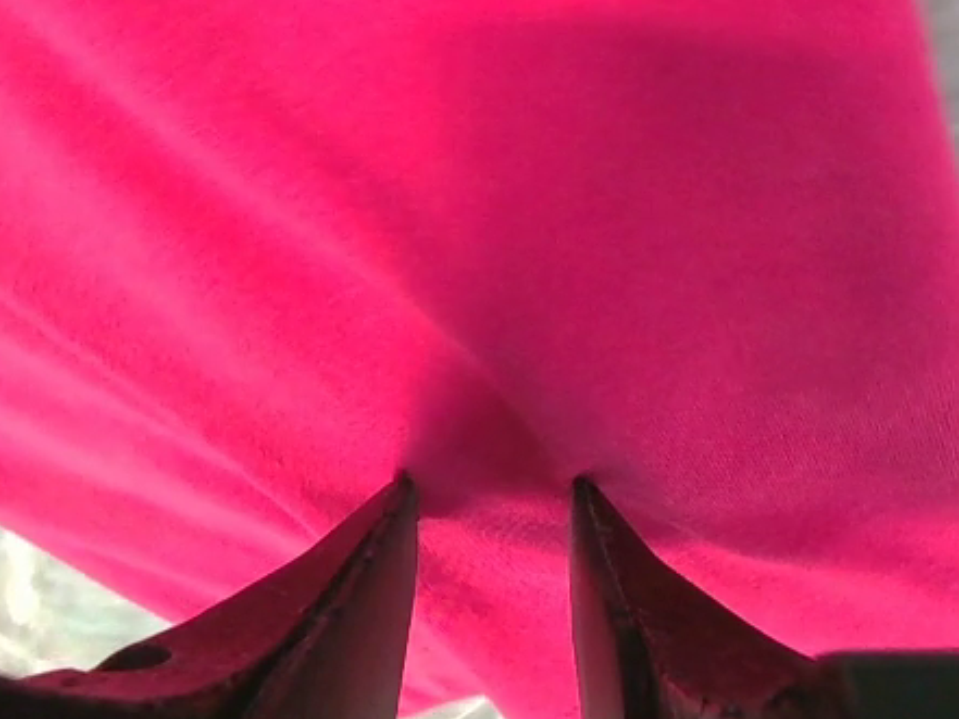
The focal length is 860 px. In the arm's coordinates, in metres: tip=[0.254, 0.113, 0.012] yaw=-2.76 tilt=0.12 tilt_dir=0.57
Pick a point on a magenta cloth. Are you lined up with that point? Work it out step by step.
Magenta cloth: at (238, 198)
Where the gripper would land: (490, 493)
Error right in the picture ≈ -0.033 m
Error up in the picture ≈ 0.056 m
Picture right, in the arm's axes = (cos(yaw), sin(yaw)) = (cos(-2.76), sin(-2.76)) = (-0.928, -0.372)
Picture up, in the arm's axes = (-sin(yaw), cos(yaw)) = (0.372, -0.928)
Move = error right × picture right + error up × picture up = -0.033 × (-0.928, -0.372) + 0.056 × (0.372, -0.928) = (0.051, -0.040) m
Target = tip + move = (0.254, 0.113) + (0.051, -0.040) = (0.305, 0.073) m
Length of the move = √(0.051² + (-0.040)²) = 0.065 m
Lined up (within 0.02 m)? 0.065 ≥ 0.02, so no
